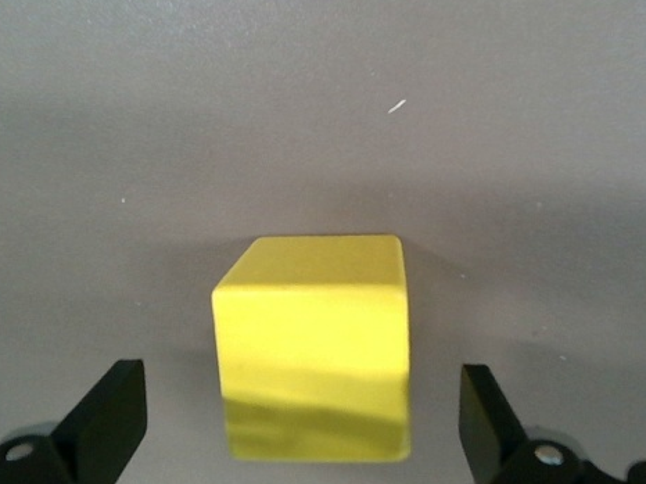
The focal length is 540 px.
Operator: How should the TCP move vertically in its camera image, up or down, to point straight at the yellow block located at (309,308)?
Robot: Move the hand up.
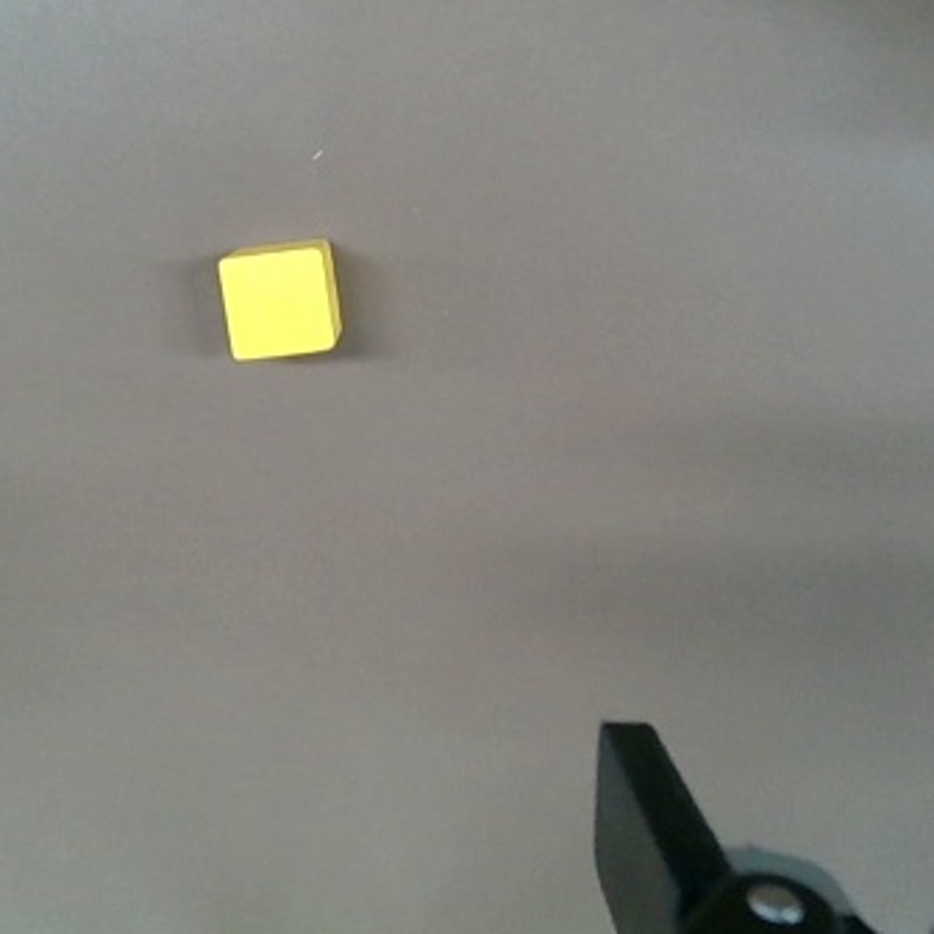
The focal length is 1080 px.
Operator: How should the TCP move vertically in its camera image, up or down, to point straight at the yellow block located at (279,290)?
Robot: Move the hand up.
